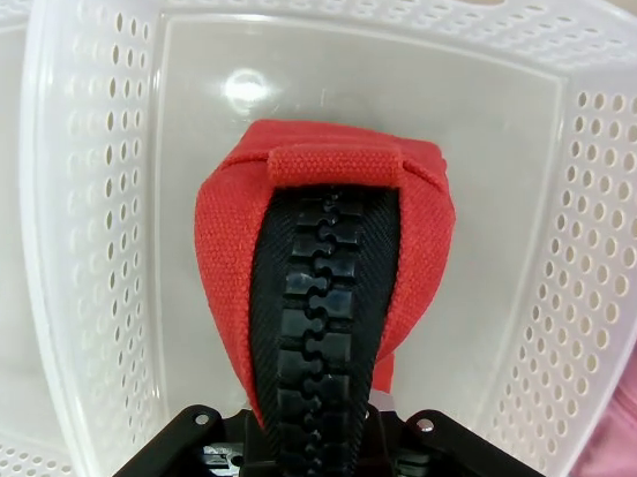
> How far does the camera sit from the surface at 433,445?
Roughly 9.1 cm.
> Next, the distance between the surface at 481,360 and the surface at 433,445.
Roughly 13.2 cm.
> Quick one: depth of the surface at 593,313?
Roughly 14.7 cm.
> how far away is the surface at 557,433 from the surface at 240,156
Roughly 17.7 cm.
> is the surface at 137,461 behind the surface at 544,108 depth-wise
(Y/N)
N.
